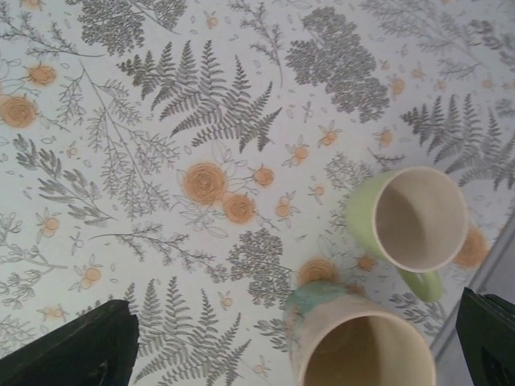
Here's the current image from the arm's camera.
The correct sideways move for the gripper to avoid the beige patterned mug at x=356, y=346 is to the left.
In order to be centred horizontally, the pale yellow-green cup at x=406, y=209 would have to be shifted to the left.
